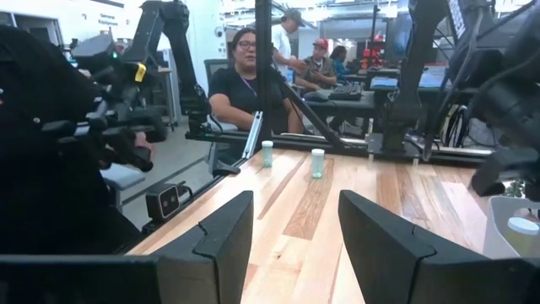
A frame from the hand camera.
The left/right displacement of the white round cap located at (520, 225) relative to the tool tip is 27.8cm to the right.
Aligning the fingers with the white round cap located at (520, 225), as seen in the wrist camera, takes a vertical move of 13.2cm down.
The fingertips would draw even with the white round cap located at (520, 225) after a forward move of 17.1cm.
